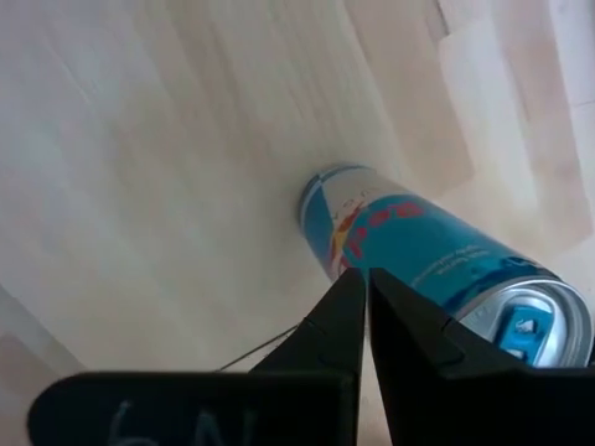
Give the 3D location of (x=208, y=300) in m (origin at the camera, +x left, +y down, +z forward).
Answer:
(0.047, 0.042, 0.222)

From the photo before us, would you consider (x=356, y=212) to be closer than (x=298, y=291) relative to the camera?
Yes

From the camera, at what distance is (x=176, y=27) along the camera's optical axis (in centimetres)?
17.6

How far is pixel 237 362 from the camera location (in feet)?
0.787

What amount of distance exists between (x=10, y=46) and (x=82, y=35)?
0.026m

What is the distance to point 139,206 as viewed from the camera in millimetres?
198

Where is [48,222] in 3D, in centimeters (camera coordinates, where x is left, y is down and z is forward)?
(11.2, 0.0, 19.2)

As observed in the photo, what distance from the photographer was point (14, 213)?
188 millimetres

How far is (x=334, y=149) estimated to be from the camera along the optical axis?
0.682 ft

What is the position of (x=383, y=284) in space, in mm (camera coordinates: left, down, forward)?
(-20, 14, 92)

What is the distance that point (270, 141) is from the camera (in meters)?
0.200

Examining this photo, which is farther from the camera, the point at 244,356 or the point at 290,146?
the point at 244,356

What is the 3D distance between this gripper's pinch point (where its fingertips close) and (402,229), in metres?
0.048

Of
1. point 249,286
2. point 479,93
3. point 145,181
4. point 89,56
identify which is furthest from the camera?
point 479,93

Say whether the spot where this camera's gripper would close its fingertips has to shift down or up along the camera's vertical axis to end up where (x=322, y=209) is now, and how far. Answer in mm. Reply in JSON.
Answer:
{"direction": "up", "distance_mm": 24}

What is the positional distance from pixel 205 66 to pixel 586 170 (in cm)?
29.7

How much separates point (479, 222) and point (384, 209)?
166 mm

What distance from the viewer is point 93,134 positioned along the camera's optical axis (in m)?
0.183

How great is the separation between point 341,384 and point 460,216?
279mm

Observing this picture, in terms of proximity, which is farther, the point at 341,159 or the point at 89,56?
the point at 341,159

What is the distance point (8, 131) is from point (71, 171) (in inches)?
1.06

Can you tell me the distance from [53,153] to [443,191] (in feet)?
0.755

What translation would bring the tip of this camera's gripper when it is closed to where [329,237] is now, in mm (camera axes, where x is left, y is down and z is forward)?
(6, -11, 74)

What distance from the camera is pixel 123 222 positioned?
0.199 meters

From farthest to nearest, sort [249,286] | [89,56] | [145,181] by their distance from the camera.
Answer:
1. [249,286]
2. [145,181]
3. [89,56]

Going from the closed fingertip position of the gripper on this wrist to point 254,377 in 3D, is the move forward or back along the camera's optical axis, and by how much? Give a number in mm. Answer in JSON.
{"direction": "back", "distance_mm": 72}

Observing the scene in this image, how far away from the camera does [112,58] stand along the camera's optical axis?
17.5cm
